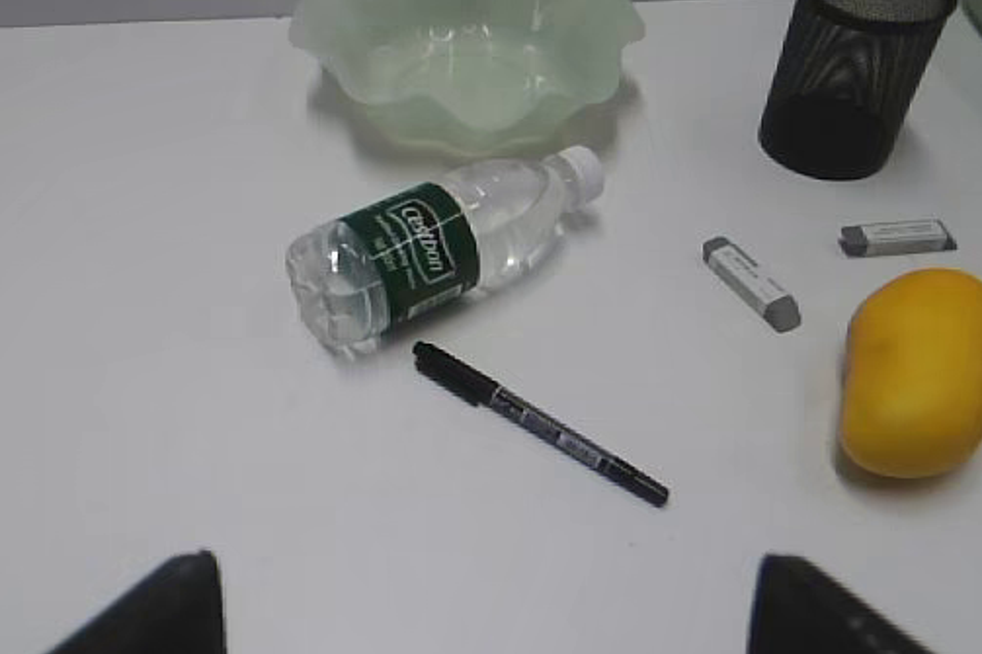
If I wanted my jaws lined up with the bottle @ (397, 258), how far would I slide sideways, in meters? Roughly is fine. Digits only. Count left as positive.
0.03
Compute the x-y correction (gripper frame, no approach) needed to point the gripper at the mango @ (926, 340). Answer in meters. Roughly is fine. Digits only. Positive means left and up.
-0.19, -0.06
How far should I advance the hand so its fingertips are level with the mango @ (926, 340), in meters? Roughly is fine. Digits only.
0.29
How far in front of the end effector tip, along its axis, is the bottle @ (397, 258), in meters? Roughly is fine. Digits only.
0.33
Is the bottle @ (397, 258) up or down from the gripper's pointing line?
down
